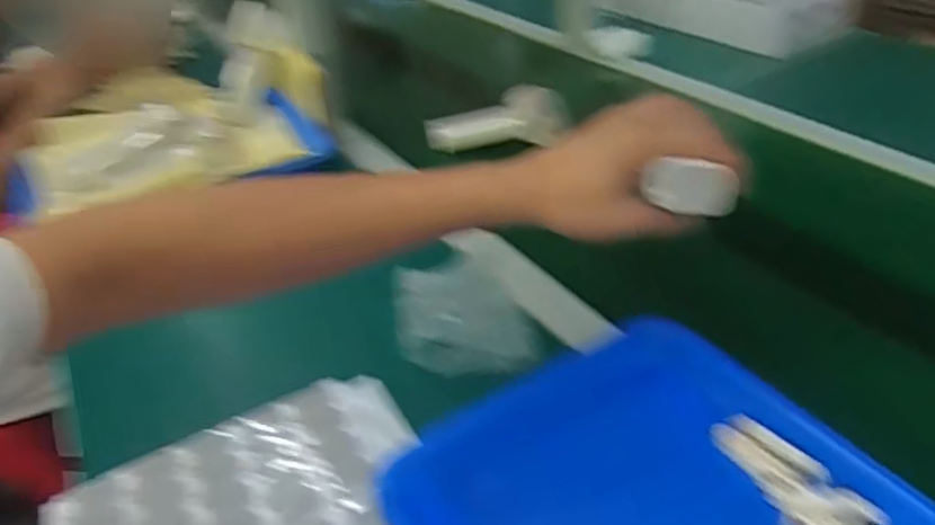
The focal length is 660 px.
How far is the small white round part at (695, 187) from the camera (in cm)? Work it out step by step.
Endpoints: (639, 181), (740, 192)
Physical span ≈ 5.7 cm
Apparent span = √((740 − 639)² + (192 − 181)²) = 102 px
Distance = focal length × physical span ÷ apparent span = 660 × 5.7 ÷ 102 = 36.9 cm
